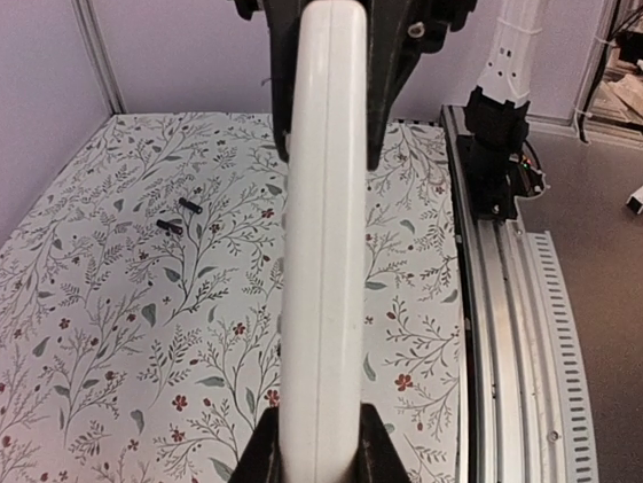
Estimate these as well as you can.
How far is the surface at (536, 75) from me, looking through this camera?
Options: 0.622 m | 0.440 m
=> 0.622 m
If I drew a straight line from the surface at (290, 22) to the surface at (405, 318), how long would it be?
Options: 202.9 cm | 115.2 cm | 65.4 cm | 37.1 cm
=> 37.1 cm
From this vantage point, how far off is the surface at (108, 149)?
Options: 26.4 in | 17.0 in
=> 26.4 in
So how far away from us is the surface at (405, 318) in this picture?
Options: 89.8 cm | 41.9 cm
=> 41.9 cm
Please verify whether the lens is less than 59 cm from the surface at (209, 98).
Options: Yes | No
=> No
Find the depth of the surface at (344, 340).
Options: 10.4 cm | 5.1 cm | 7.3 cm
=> 7.3 cm
